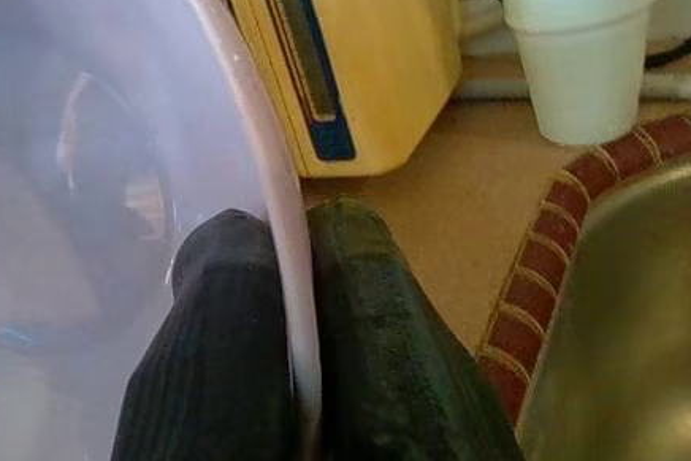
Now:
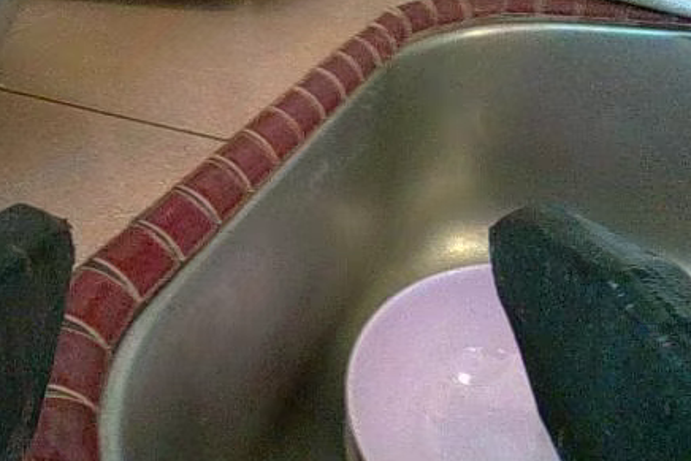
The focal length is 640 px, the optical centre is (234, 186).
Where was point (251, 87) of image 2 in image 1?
hidden
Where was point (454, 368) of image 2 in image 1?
out of view
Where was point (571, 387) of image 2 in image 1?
on the gripper
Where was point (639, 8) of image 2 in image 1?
out of view
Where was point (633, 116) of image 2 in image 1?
out of view
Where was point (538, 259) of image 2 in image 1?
on the gripper
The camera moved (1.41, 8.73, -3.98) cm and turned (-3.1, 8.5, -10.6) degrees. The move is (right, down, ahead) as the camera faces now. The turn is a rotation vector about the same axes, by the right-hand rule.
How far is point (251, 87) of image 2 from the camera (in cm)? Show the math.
Match in image 1: hidden, so can't triangulate
Depth ~ 25.8 cm
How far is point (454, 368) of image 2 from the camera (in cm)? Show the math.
Match in image 1: out of view, so can't triangulate
Depth ~ 28.5 cm
